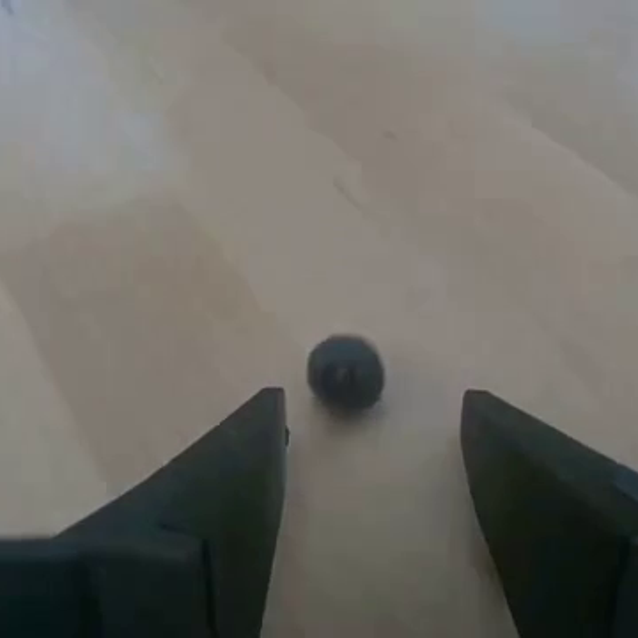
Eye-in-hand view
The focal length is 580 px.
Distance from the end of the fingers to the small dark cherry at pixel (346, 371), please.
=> 12 millimeters
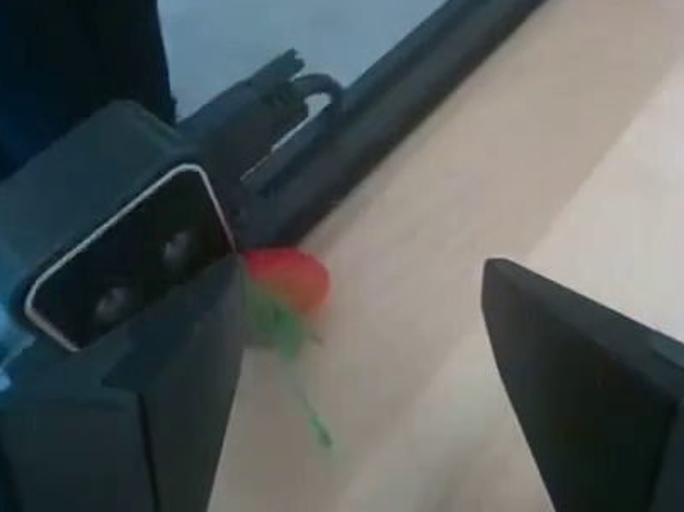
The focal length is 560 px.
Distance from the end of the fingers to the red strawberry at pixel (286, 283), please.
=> 39 millimeters
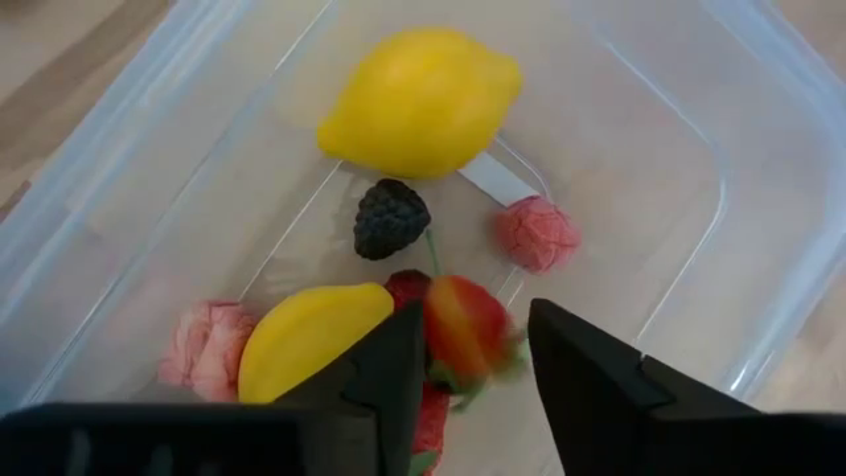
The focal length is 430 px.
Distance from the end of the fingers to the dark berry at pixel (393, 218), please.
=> 44 millimeters
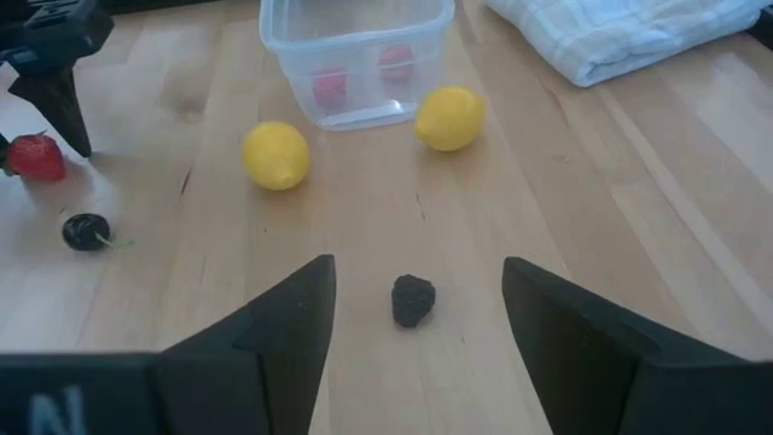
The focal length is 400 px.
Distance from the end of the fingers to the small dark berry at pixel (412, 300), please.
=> 101 millimeters
